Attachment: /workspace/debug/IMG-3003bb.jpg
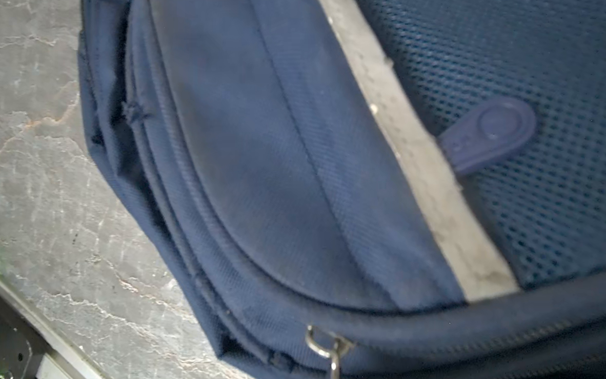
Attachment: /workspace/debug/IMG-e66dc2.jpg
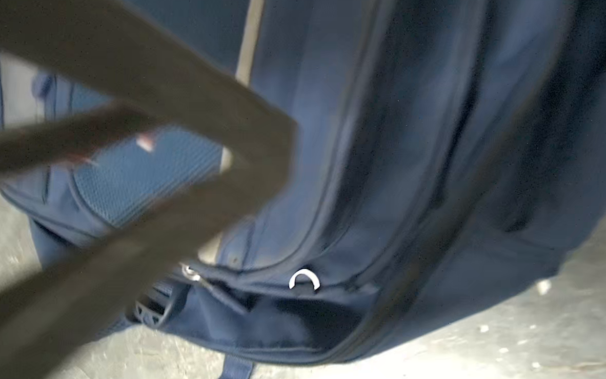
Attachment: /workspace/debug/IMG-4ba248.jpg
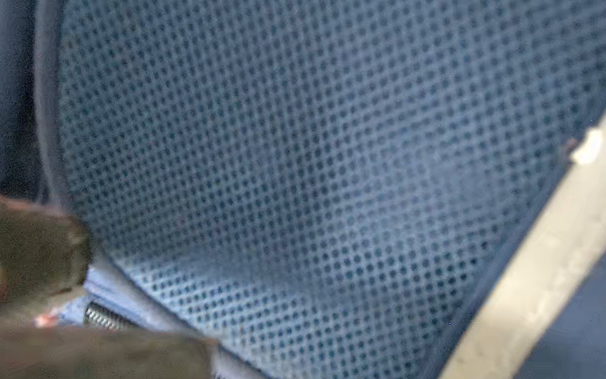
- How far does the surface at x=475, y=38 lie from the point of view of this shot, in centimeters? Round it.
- 6 cm
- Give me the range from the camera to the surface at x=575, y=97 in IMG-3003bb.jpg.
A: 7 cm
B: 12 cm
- A
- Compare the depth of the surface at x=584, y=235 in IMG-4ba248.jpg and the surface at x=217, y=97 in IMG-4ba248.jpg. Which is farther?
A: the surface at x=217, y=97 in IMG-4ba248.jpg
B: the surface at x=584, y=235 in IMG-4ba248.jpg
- A
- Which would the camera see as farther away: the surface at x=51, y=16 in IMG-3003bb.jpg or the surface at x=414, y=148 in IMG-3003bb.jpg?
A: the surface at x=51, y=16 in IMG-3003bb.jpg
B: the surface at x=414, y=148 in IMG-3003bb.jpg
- A
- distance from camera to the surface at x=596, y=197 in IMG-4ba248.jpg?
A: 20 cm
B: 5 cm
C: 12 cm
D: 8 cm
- B
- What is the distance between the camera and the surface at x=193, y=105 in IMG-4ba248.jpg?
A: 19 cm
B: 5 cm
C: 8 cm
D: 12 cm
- C
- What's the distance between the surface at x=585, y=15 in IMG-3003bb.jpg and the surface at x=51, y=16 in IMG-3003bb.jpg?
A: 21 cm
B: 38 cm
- B
